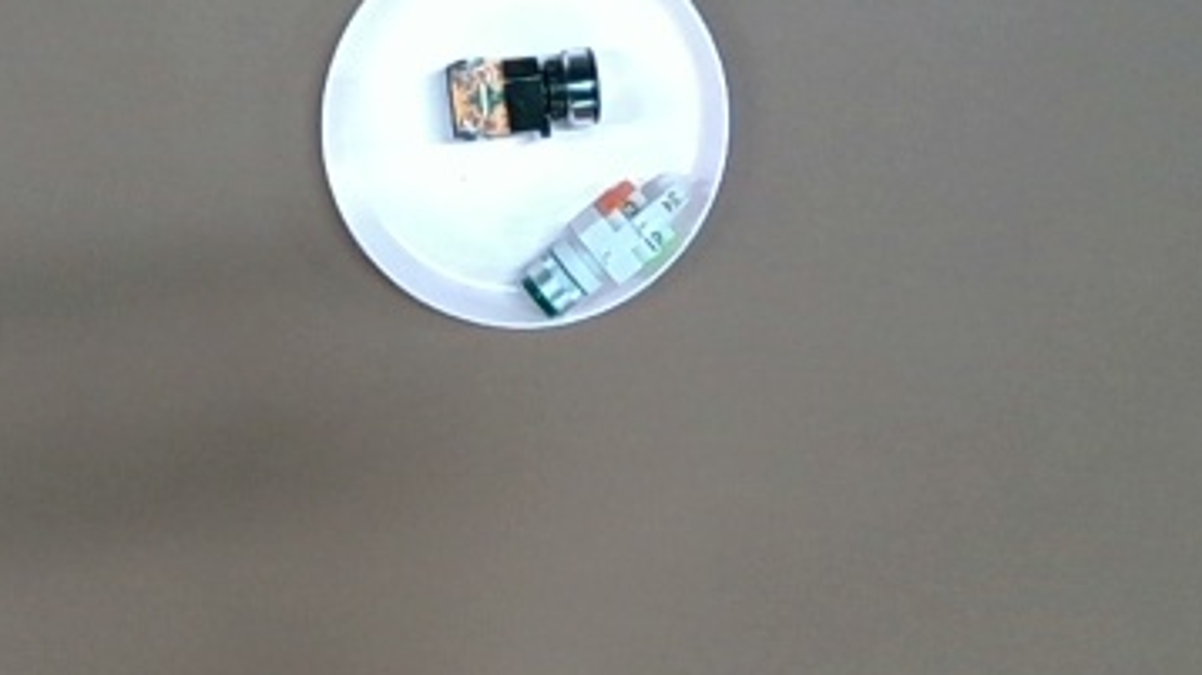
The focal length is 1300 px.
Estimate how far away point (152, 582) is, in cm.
64.7
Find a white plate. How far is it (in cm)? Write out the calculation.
Position in the image: (451, 213)
Opposite edges: (324, 124), (726, 124)
Span in the image = 726 − 324 = 402 px
Actual span ≈ 18.4 cm
Distance from the camera = focal length × actual span ÷ span in the image = 1300 × 18.4 ÷ 402 = 59.5 cm
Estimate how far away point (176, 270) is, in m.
0.618
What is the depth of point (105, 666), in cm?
65.6
